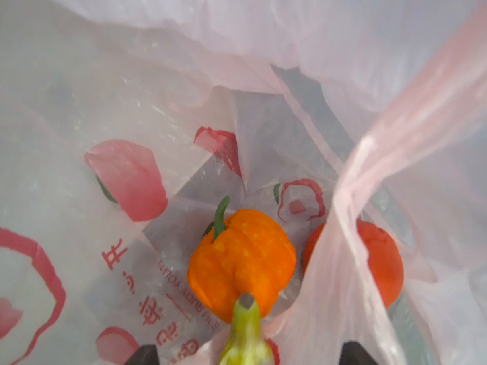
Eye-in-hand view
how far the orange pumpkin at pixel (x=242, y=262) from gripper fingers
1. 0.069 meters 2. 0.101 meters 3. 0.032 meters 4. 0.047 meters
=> 1
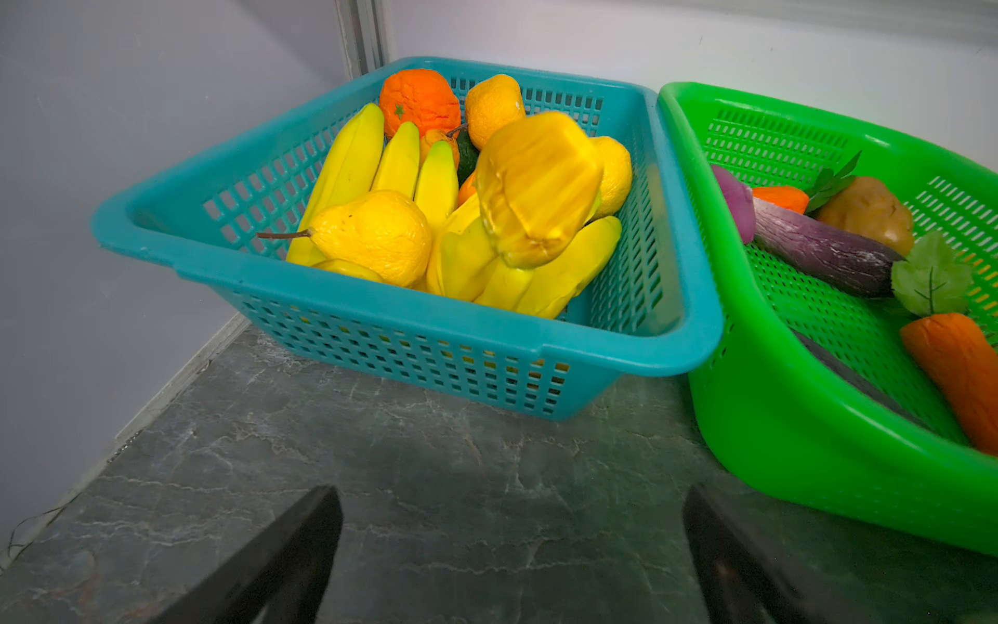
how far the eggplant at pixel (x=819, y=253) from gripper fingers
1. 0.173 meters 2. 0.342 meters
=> 2
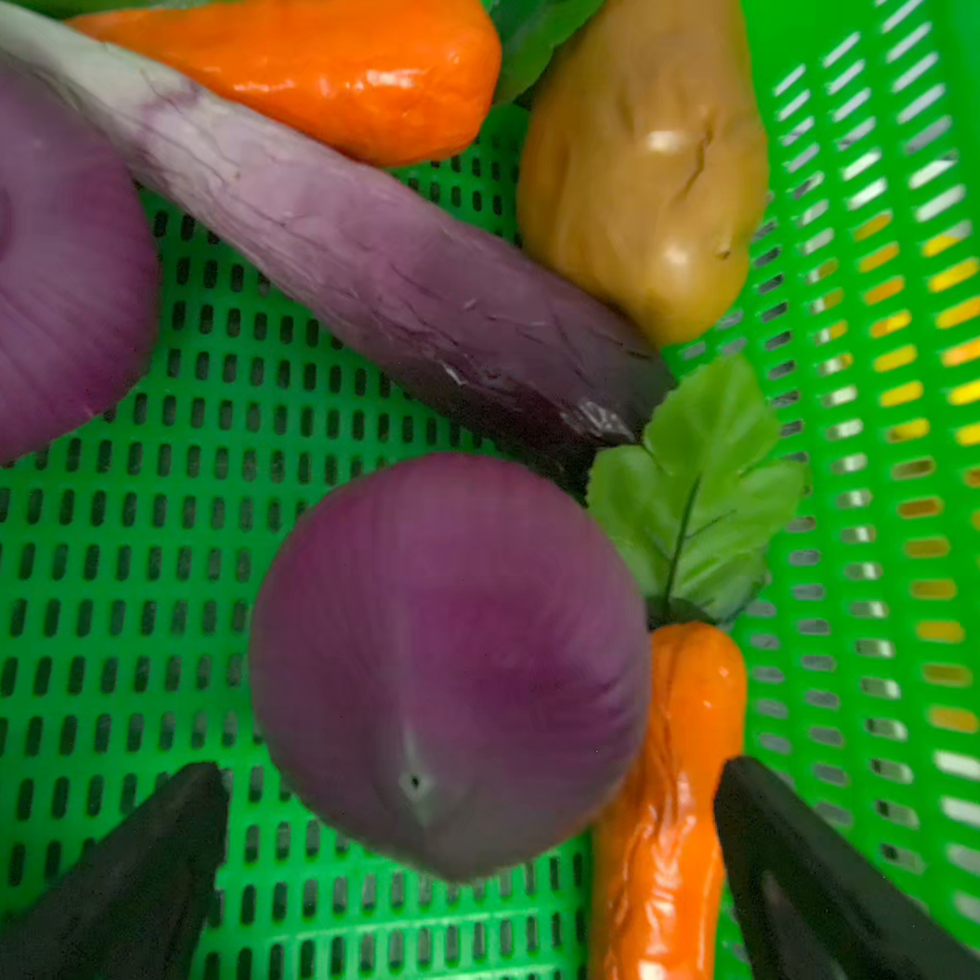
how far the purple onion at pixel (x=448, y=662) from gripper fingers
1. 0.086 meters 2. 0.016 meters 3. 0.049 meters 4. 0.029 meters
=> 4
